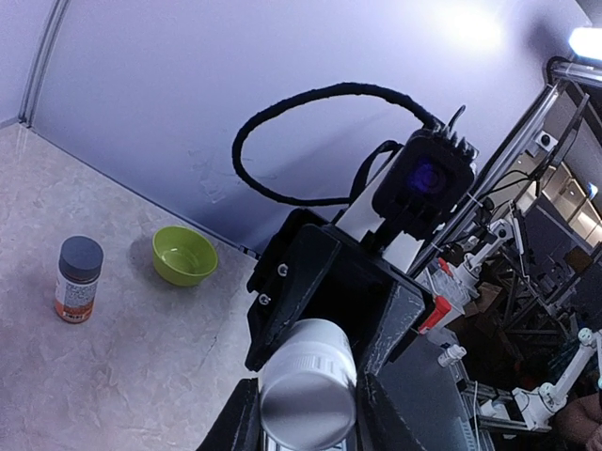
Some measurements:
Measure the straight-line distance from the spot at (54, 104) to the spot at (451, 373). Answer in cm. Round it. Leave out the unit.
119
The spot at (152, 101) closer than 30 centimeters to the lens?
Nope
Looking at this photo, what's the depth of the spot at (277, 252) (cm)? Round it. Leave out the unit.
19
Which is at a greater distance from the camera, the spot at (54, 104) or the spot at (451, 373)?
spot at (451, 373)
